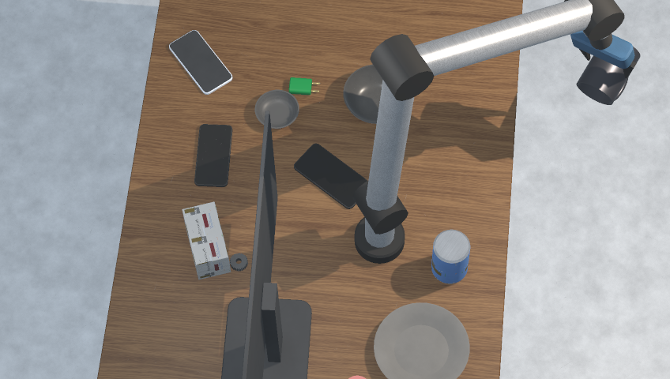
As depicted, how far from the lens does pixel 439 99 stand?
12.756ft

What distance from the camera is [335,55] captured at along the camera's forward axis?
12.924ft

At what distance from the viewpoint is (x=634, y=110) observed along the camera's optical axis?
189.83 inches

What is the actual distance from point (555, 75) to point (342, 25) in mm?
1069

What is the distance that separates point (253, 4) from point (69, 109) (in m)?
1.01

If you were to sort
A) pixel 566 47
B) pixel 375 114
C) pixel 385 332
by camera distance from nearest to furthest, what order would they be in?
pixel 385 332 < pixel 375 114 < pixel 566 47

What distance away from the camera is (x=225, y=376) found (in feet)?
11.82

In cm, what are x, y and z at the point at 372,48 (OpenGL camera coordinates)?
(8.1, 30.6, -394.6)

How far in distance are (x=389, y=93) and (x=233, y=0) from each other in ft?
3.04

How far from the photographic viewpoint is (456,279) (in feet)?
12.06

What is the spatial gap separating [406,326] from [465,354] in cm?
13.4

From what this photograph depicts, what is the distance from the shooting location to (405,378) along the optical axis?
11.798 ft

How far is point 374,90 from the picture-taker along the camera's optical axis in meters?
3.90

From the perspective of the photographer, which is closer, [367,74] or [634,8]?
[367,74]

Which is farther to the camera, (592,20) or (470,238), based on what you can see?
(470,238)

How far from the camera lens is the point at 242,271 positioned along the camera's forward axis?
12.191 ft

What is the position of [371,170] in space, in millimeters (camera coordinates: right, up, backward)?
(69, 37, -3443)
